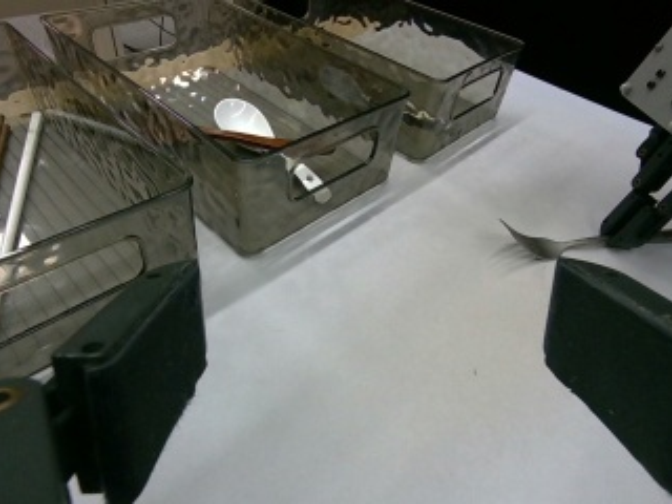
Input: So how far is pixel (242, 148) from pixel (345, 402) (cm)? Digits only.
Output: 22.0
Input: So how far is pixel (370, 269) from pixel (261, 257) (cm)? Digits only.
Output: 7.3
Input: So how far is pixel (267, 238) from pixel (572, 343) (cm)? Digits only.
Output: 23.0
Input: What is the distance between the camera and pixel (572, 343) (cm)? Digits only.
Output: 8.8
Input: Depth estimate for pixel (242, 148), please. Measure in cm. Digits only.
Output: 36.4
